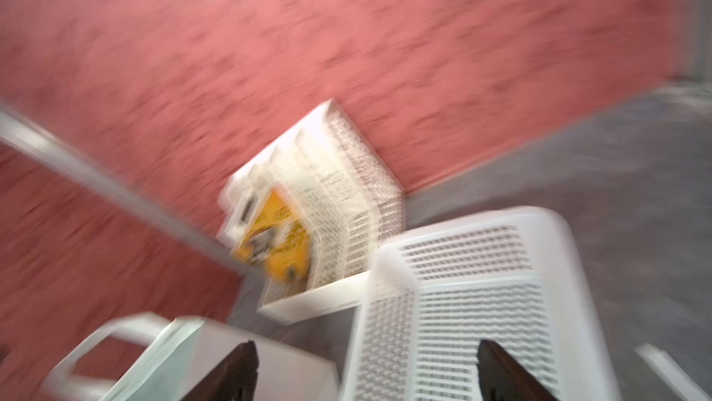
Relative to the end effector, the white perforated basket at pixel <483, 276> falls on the right.
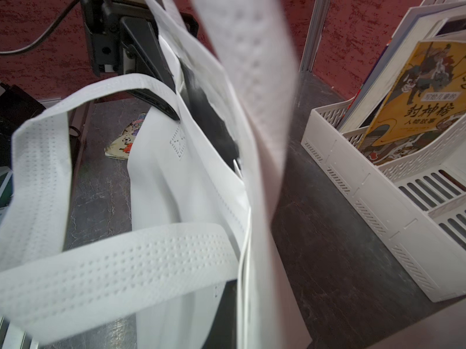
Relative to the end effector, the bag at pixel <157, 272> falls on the left.
